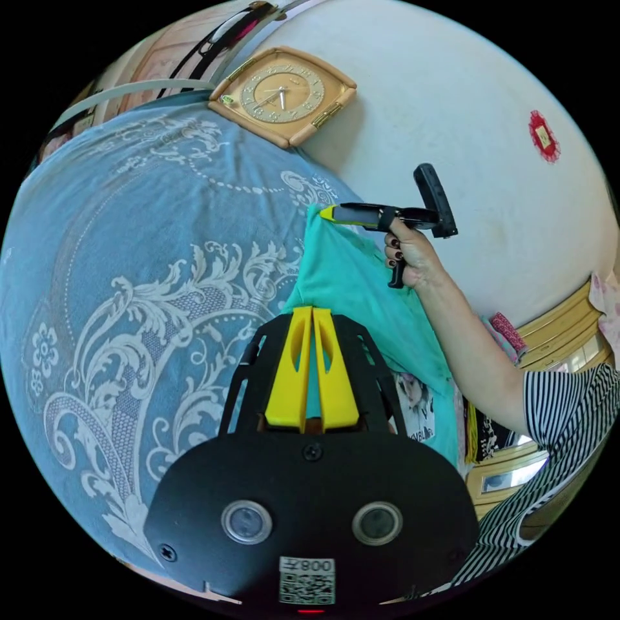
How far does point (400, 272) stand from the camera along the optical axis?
272 mm

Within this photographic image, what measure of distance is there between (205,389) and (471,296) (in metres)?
1.62

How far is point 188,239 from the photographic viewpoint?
0.19 metres

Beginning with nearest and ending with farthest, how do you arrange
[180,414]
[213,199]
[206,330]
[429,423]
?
[180,414]
[206,330]
[213,199]
[429,423]

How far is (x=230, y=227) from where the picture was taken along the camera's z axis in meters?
0.24

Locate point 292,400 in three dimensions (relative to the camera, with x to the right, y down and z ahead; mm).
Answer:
(-8, 33, 68)

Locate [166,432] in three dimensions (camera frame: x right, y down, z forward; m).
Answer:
(-0.129, 0.102, 0.109)

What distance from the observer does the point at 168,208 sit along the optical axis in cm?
18.3

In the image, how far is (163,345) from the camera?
13.9 centimetres

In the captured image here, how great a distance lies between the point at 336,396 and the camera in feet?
0.23

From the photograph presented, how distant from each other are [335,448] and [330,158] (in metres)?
0.99

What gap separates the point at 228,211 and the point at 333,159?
28.95 inches

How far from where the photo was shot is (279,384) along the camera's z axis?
0.242 feet

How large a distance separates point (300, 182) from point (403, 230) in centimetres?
39.9

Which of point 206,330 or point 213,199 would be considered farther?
point 213,199

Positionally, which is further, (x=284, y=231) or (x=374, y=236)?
(x=374, y=236)

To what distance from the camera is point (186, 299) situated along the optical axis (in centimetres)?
17.0

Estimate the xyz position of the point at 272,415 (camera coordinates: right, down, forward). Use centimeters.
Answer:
(-1.5, 3.7, 6.2)

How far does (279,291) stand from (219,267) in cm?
9.1

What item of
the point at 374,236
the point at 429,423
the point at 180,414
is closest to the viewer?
the point at 180,414

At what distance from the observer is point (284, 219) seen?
0.33 m

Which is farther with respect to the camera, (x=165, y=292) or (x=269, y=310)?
(x=269, y=310)

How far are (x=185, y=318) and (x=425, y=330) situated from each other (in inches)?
25.28
